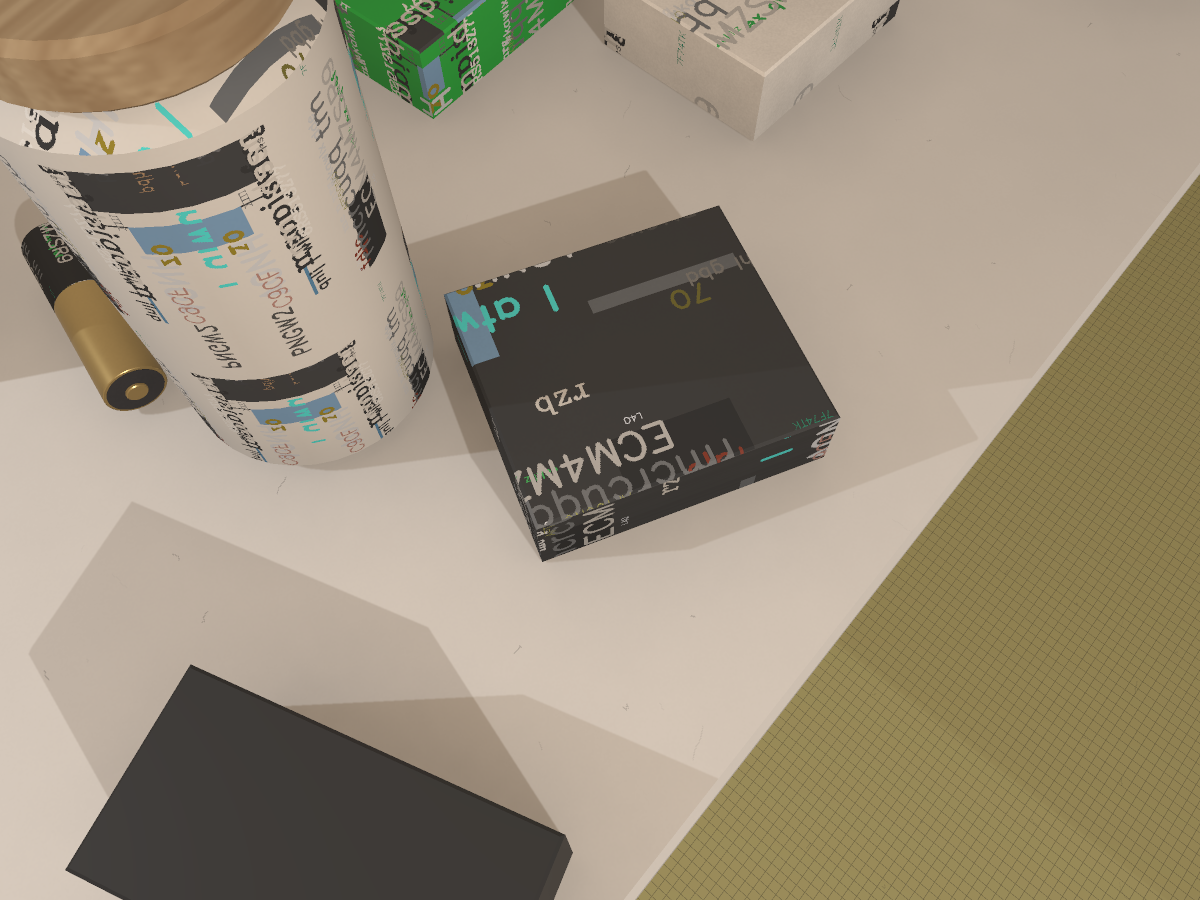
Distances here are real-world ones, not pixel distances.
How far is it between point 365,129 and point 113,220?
56 mm

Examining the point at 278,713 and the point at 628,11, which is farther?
the point at 628,11

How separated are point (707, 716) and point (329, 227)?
0.492 feet

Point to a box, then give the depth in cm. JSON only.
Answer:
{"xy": [299, 816], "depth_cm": 20.3}

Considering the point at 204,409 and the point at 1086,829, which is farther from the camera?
the point at 1086,829

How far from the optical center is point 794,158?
13.31 inches

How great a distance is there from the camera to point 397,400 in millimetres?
279

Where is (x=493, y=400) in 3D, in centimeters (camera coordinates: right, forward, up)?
(-2.9, 26.8, 1.3)

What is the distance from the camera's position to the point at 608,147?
0.34 meters

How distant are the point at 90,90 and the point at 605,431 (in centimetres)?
14.2

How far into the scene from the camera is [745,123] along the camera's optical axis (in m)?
0.34

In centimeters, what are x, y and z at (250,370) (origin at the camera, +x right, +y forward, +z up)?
(-8.3, 23.6, 1.9)

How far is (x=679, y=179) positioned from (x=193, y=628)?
205 mm

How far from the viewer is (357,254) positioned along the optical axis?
22.6 cm

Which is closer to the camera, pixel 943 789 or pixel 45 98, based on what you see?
pixel 45 98

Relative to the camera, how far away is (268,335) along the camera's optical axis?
8.87 inches

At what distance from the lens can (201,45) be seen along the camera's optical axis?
0.16m

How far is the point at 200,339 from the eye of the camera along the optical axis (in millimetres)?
224
